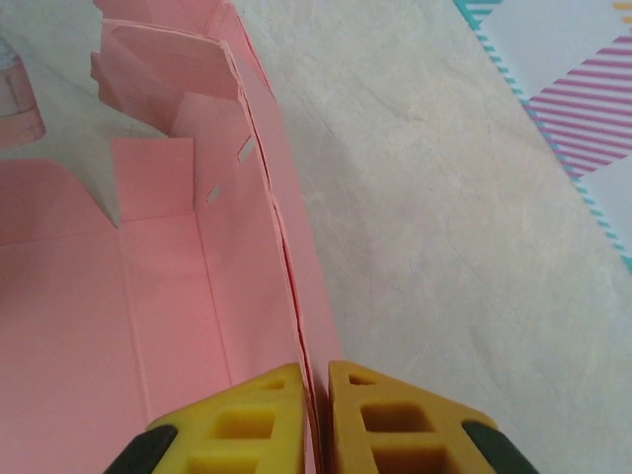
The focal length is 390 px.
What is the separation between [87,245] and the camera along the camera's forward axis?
188 millimetres

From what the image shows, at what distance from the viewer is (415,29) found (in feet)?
1.058

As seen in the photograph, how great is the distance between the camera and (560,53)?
325mm

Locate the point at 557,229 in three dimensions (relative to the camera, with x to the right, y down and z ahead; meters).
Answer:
(0.202, -0.007, 0.316)

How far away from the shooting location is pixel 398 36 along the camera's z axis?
312 millimetres

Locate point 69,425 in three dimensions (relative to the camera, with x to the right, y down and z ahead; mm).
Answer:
(-103, 79, 163)

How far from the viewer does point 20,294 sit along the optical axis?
6.73 inches

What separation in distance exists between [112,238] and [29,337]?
0.182 ft

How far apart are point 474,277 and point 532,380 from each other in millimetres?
80

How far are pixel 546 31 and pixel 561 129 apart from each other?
0.280 feet

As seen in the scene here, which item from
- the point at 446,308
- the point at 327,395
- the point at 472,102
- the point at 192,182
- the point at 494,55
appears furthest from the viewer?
the point at 494,55

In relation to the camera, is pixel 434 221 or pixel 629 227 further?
pixel 629 227

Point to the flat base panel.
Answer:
(89, 326)

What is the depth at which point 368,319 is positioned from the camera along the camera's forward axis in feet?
0.757

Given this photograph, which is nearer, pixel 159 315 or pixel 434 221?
pixel 159 315

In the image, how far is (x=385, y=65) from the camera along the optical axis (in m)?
0.297

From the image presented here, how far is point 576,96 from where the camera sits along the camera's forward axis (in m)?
0.329

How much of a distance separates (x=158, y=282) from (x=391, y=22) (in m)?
0.272
